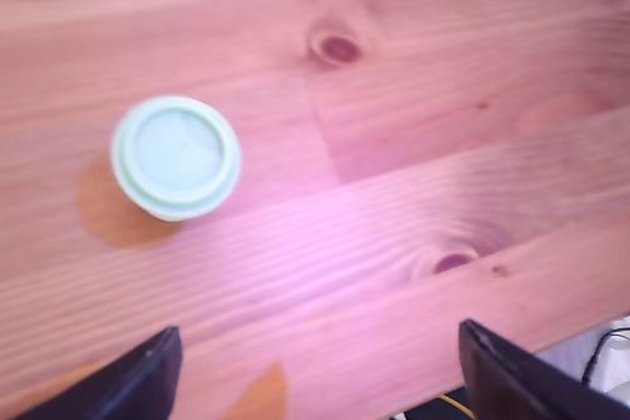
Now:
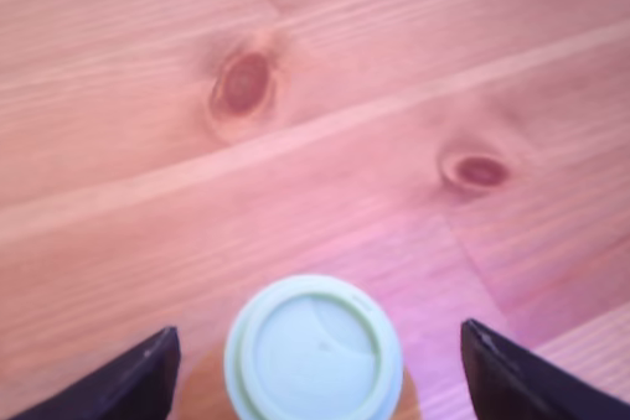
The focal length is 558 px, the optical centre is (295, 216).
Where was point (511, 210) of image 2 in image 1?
[356, 82]
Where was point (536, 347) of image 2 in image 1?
[350, 183]
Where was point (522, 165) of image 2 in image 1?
[372, 50]
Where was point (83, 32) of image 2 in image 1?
out of view
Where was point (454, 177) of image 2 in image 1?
[318, 50]
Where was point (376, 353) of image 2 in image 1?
[221, 154]
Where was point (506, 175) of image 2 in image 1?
[358, 56]
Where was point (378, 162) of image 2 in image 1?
[260, 27]
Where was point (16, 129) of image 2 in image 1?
out of view
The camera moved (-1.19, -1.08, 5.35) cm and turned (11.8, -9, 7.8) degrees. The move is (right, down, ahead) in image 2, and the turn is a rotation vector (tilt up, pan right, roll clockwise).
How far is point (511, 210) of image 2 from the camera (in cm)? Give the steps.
In image 1: (356, 82)
Lens distortion: small
With the camera's turn undone = (356, 82) rotated by (-11.8, 9, -7.8) degrees = (433, 184)
Disparity in x = 433 − 511 = -78 px
Pixels from centre = 433 − 295 = 138 px
Depth = (focal length × move right − pixels from centre × move ahead) ÷ disparity = (558 × (-1.19) − 138 × 5.35) ÷ (-78) = (-664.02 − 738.3) ÷ (-78) = -1402.32 ÷ (-78) = 18.0 cm
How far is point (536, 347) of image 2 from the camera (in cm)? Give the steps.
In image 1: (350, 183)
Lens distortion: small
With the camera's turn undone = (350, 183) rotated by (-11.8, 9, -7.8) degrees = (444, 285)
Disparity in x = 444 − 536 = -92 px
Pixels from centre = 444 − 295 = 149 px
Depth = (focal length × move right − pixels from centre × move ahead) ÷ disparity = (558 × (-1.19) − 149 × 5.35) ÷ (-92) = (-664.02 − 797.15) ÷ (-92) = -1461.17 ÷ (-92) = 15.9 cm
